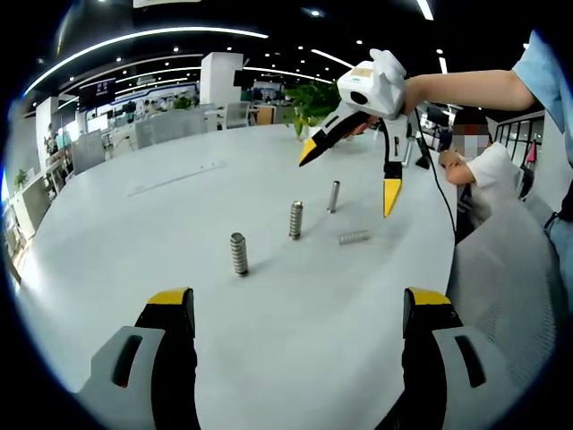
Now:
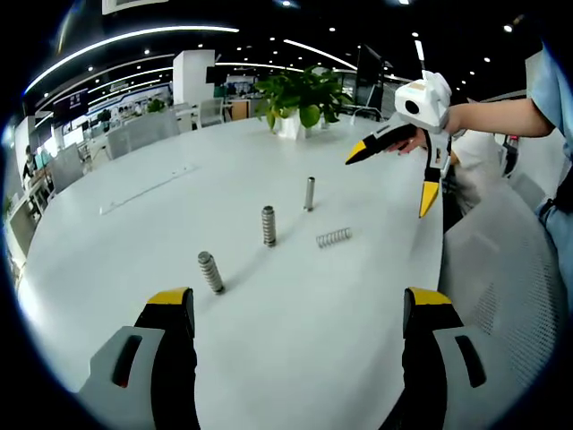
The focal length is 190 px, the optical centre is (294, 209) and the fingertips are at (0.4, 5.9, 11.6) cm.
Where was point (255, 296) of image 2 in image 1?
[277, 282]
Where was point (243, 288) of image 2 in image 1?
[266, 275]
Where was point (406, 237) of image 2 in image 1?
[419, 244]
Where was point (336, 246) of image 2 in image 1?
[354, 245]
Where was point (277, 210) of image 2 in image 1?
[301, 208]
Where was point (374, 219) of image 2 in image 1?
[391, 225]
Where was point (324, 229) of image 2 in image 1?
[345, 230]
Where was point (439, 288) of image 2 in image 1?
[447, 293]
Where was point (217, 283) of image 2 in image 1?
[242, 265]
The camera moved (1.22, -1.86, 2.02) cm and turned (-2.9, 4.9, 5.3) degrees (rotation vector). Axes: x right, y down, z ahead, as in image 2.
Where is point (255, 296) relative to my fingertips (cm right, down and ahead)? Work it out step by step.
Same point in image 1: (277, 282)
Lens distortion: too large to triangulate
Estimated depth ≈ 18.7 cm
Right of the camera ≈ -4.2 cm
Down from the camera ≈ 9.4 cm
From the fingertips = (right, down, depth) − fingertips = (-4.2, 9.4, 18.7) − (0.4, 5.9, 11.6) = (-4.6, 3.5, 7.1) cm
Would the fingertips close on that exact spot? no
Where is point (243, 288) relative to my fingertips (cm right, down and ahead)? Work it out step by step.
Same point in image 1: (266, 275)
Lens distortion: too large to triangulate
Estimated depth ≈ 19.4 cm
Right of the camera ≈ -5.6 cm
Down from the camera ≈ 8.8 cm
From the fingertips = (right, down, depth) − fingertips = (-5.6, 8.8, 19.4) − (0.4, 5.9, 11.6) = (-6.0, 2.9, 7.8) cm
Would the fingertips close on that exact spot? no
